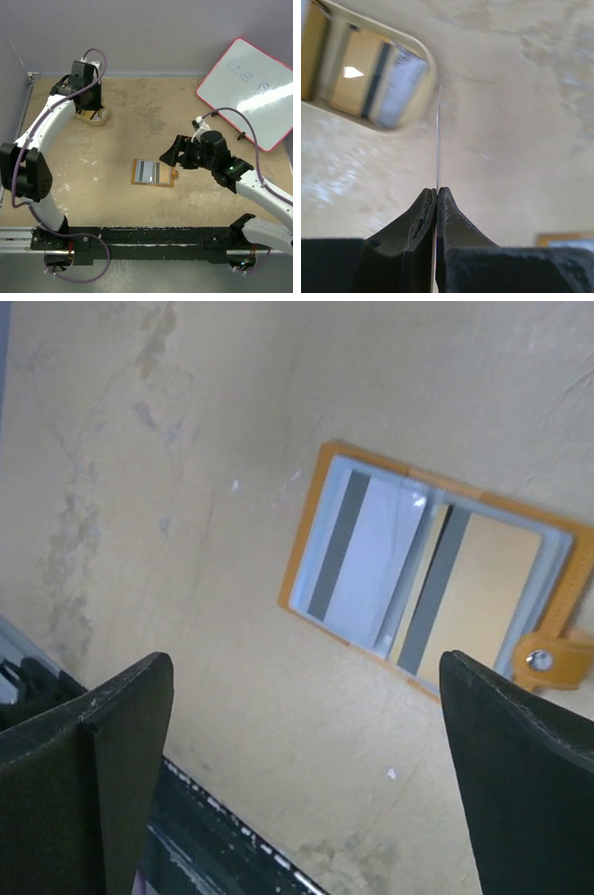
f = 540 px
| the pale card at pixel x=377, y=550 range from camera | 284 millimetres |
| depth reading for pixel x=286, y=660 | 345 millimetres |
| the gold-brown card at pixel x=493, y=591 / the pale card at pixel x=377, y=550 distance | 67 millimetres |
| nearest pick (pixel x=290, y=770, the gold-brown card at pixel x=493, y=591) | the gold-brown card at pixel x=493, y=591 |
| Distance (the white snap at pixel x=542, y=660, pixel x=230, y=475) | 241 millimetres |
